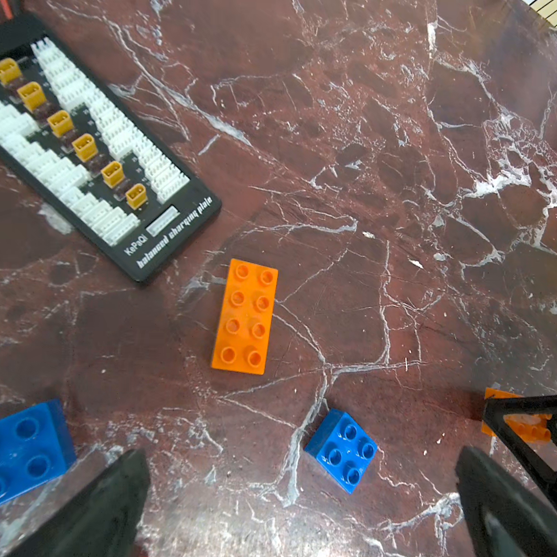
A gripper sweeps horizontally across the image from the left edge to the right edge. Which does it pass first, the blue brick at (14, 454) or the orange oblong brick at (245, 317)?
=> the blue brick
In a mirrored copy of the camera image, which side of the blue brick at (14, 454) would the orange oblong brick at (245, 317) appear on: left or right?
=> left
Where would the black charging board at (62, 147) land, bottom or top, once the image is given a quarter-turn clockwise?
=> top
